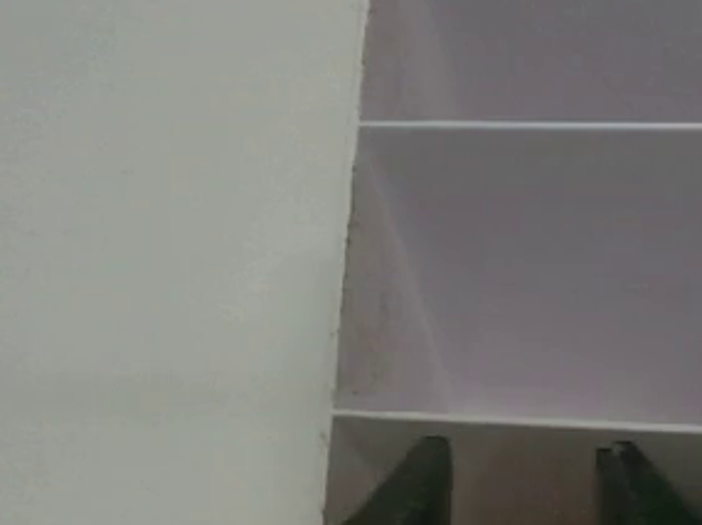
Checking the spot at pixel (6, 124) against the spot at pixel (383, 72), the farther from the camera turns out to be the spot at pixel (6, 124).
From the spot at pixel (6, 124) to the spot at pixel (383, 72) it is 247 millimeters.
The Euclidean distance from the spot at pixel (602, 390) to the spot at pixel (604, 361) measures 14 millimeters.
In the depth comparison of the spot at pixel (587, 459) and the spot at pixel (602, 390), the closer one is the spot at pixel (587, 459).
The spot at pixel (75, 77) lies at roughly 417 millimeters from the camera.
